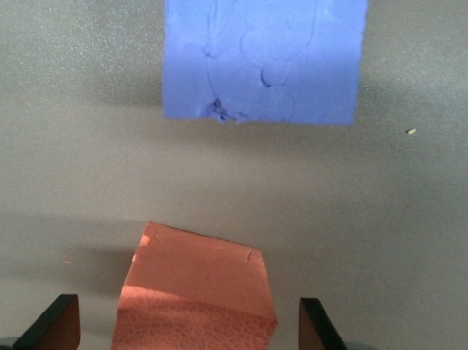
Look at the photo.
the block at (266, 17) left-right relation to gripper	right
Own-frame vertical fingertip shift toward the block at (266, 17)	up
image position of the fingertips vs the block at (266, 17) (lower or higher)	lower
